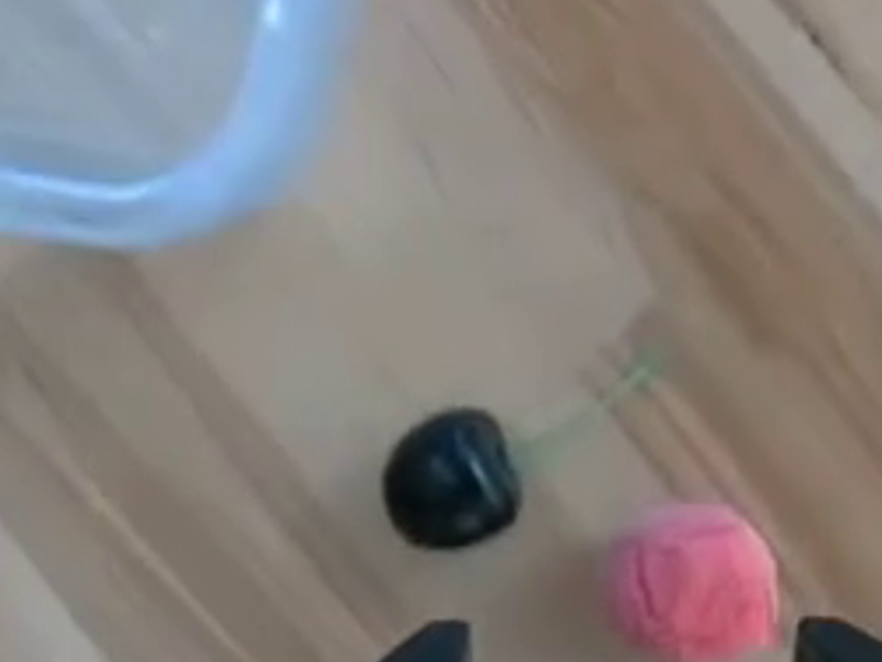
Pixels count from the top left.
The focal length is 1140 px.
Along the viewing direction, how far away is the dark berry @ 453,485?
19.9 cm

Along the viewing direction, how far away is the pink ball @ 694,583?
19.5 cm

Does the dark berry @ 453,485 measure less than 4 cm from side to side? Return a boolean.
True

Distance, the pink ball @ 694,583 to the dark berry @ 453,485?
4.5 cm

